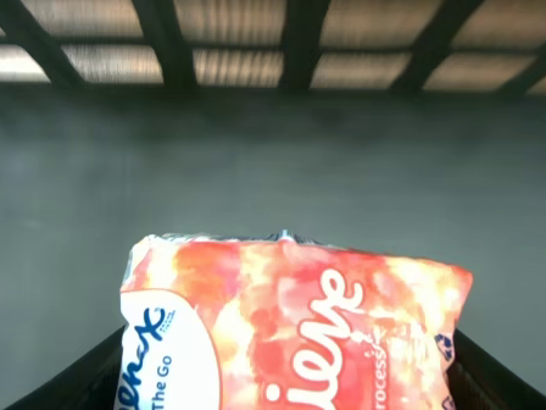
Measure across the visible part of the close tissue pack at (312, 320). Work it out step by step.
Physical span ~ 6.6 cm
Endpoints: (127, 320), (456, 320)
Apparent span = 456 - 127 = 329 px
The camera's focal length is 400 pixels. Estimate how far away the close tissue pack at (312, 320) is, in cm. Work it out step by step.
Depth = focal length * physical span / apparent span = 400 * 6.6 / 329 = 8.0 cm
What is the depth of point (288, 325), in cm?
7.5
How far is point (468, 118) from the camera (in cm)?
14.4
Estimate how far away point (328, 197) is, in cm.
13.9
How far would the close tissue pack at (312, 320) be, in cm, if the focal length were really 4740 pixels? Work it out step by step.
Depth = focal length * physical span / apparent span = 4740 * 6.6 / 329 = 95.1 cm
